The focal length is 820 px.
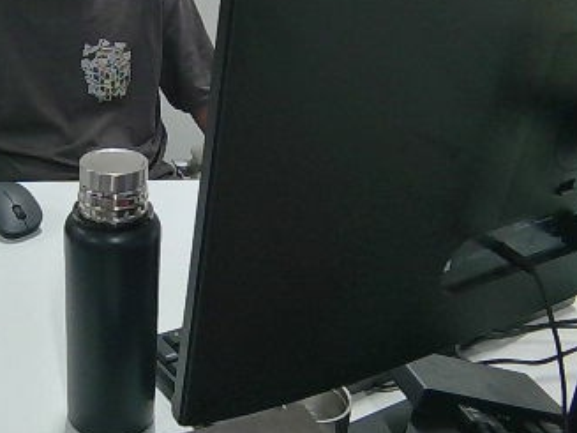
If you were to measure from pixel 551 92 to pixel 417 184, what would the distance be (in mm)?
100

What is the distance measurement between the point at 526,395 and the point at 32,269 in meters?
0.49

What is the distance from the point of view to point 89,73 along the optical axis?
4.087 feet

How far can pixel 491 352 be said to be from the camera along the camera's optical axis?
31.04 inches

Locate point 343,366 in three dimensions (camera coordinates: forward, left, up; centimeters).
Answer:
(50.9, -3.3, -9.2)

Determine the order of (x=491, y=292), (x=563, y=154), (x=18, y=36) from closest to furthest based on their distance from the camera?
(x=563, y=154), (x=491, y=292), (x=18, y=36)

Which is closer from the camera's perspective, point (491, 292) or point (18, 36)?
point (491, 292)

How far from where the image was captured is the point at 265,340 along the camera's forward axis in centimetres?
45.7

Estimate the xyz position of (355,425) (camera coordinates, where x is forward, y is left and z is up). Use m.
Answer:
(0.672, -0.053, -0.168)

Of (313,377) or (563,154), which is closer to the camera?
(313,377)

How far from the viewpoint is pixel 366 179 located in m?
0.44

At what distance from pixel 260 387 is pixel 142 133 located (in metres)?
0.91

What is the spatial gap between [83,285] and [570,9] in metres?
0.35

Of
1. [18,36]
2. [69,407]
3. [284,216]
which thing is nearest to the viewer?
[284,216]

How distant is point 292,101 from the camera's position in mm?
383

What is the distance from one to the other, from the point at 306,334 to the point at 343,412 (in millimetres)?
167

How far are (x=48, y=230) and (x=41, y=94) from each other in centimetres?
38.5

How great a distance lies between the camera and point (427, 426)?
0.63 meters

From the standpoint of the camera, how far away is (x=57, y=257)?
2.847ft

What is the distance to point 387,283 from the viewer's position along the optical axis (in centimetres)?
49.2

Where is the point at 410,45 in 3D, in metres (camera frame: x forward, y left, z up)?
(0.408, -0.059, 0.083)

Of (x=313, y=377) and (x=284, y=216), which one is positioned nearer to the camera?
(x=284, y=216)

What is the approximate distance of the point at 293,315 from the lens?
1.508 feet
